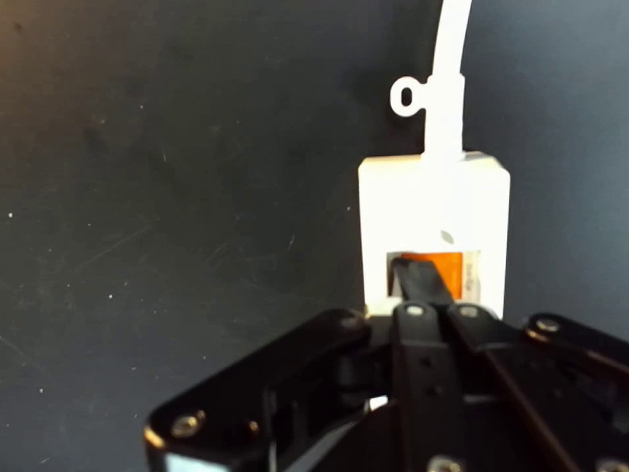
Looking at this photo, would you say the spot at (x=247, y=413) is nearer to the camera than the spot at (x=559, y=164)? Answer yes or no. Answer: yes
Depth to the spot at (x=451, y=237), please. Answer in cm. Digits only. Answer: 16.7
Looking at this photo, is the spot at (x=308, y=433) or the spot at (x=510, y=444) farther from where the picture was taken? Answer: spot at (x=308, y=433)
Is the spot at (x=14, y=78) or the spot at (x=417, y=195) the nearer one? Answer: spot at (x=417, y=195)
